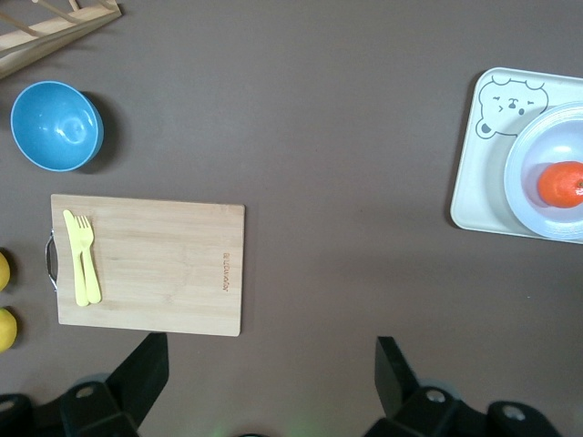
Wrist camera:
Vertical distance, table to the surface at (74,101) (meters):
0.03
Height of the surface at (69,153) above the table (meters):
0.02
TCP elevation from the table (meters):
0.45
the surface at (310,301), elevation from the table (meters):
0.00
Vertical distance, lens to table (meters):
0.60
